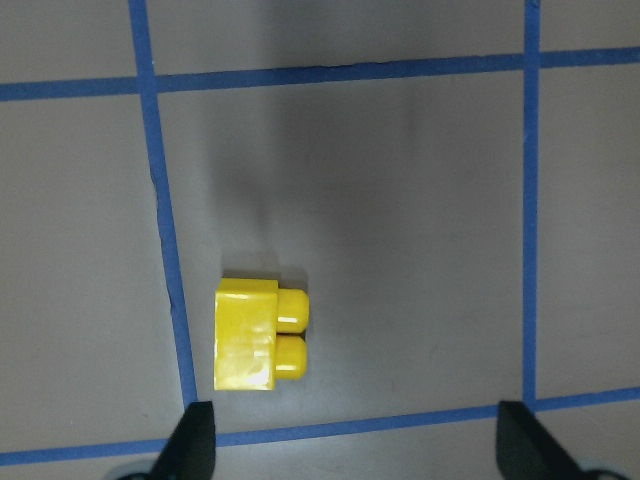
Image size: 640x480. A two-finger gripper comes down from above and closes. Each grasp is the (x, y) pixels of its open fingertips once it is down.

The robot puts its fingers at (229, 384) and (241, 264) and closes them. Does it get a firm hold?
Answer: Yes

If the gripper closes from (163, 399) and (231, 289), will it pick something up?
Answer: No

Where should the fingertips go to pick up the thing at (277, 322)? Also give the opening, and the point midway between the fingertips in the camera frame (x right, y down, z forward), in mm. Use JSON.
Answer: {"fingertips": [[203, 327], [322, 327]], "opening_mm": 78, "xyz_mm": [-38, 56, 303]}

